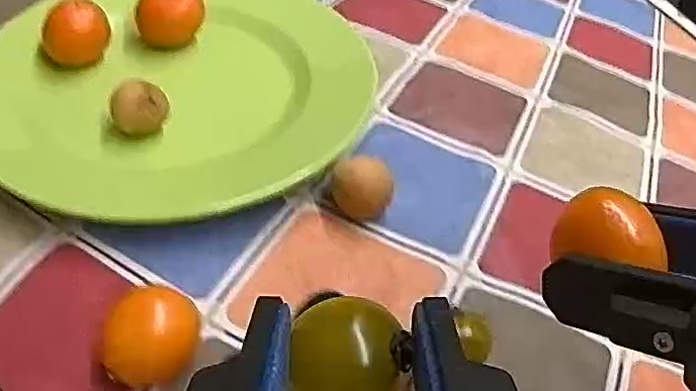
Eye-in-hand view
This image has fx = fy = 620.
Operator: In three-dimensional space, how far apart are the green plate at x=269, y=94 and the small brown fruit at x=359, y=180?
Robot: Looks like 87 mm.
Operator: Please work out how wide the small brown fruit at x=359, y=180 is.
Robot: I'd put it at 26 mm.
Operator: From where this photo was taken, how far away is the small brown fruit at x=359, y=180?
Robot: Close to 250 mm.
